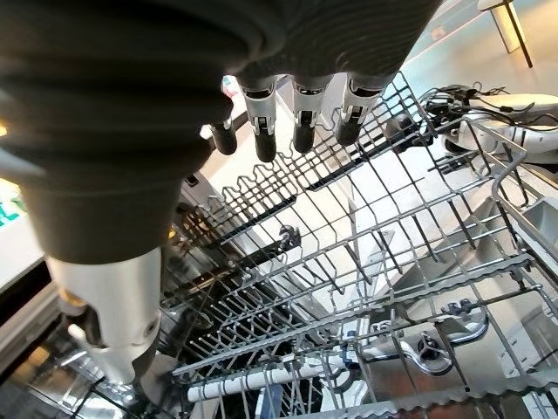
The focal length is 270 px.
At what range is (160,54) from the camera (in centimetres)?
4.3

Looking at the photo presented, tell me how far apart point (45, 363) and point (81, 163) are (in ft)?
1.03

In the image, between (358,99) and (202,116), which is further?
(358,99)

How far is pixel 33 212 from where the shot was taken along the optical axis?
52mm

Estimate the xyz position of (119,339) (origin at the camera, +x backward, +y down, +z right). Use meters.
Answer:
(-0.074, 0.031, -0.039)

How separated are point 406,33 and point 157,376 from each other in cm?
38.8

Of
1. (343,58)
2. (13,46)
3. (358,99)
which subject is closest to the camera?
(13,46)

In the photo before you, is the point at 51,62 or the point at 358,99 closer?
the point at 51,62

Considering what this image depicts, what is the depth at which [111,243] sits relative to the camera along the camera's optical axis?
56mm

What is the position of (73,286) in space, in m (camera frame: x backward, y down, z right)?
(-0.062, 0.014, -0.043)

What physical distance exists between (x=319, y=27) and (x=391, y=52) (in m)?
0.03

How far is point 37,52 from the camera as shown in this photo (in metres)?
0.04

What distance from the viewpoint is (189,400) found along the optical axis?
0.34 m

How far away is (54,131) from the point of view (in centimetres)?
4.3

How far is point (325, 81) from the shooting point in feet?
0.41

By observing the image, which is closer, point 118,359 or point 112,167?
point 112,167

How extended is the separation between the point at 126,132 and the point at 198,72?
17 millimetres

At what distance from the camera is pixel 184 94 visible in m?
0.05

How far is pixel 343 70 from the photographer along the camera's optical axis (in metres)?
0.09

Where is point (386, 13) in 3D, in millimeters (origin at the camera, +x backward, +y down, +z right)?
(-69, -52, 30)

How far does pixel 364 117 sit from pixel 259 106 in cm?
6.3

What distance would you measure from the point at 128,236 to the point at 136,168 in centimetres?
1.6

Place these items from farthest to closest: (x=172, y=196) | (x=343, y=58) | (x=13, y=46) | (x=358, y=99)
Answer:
(x=358, y=99) > (x=343, y=58) > (x=172, y=196) > (x=13, y=46)
